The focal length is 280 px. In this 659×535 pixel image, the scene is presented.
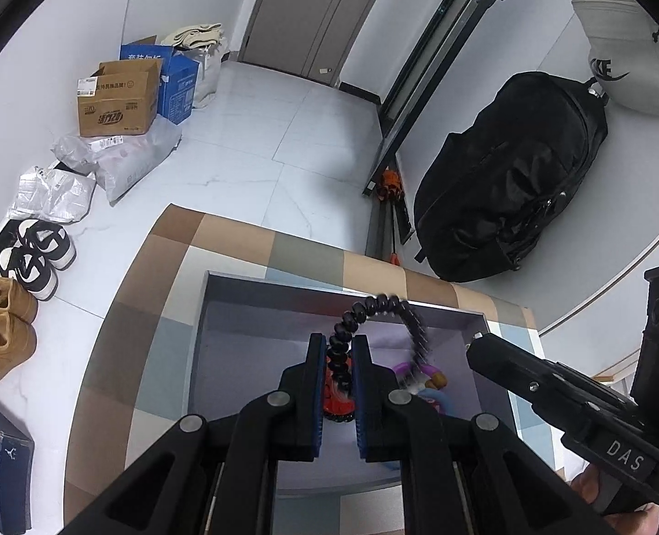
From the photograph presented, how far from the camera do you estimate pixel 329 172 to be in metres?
1.116

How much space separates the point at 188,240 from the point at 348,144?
131.9 cm

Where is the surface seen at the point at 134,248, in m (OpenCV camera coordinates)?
(-0.507, -0.052, 0.606)

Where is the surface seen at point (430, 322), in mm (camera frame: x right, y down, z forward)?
(67, 37, 178)

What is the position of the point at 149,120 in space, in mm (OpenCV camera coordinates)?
(-583, -478, 687)

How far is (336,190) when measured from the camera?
1.047 meters

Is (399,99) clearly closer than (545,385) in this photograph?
No

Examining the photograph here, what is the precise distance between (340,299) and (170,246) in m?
0.136

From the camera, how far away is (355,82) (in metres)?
1.933

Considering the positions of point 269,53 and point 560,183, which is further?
point 269,53

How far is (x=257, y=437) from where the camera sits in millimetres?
61

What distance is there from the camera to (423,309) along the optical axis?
0.163 m

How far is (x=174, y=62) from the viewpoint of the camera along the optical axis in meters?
0.740

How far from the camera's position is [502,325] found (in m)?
0.273

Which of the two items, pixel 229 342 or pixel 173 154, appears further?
pixel 173 154

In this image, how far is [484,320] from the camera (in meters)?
0.174

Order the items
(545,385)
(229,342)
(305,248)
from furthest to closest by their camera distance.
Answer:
(305,248) → (229,342) → (545,385)

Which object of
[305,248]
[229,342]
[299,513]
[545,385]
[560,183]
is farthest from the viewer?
[560,183]

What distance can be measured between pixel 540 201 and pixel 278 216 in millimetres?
714

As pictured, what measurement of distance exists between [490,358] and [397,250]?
85.6 centimetres

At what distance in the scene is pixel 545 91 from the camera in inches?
11.27

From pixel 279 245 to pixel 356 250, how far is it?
2.201ft

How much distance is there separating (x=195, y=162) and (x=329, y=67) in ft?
5.321
